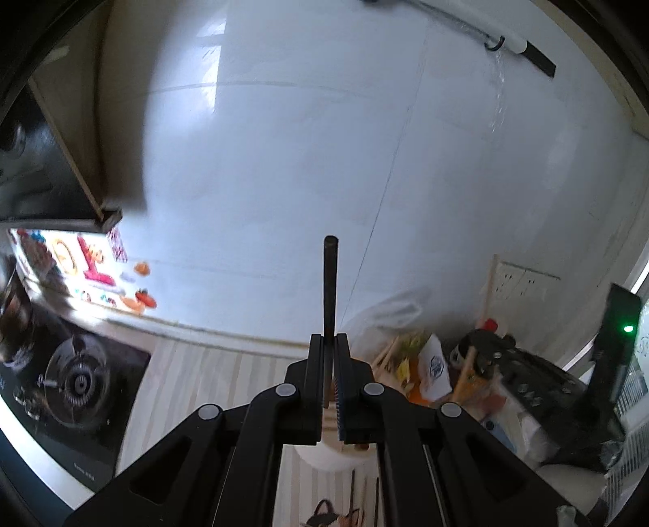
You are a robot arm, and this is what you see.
### Which of these is closer to the viewer: the white holder located at column 324, row 456 or the striped counter located at column 211, row 377?
The white holder.

### Which of these is closer to the viewer: pixel column 223, row 279 or pixel column 389, row 411?
Pixel column 389, row 411.

### Which of these is closer to the viewer: pixel column 433, row 358 or pixel column 175, row 232?
Pixel column 175, row 232.

### Which of these is closer to the viewer: pixel column 286, row 481 or pixel column 402, row 166?
Pixel column 402, row 166.

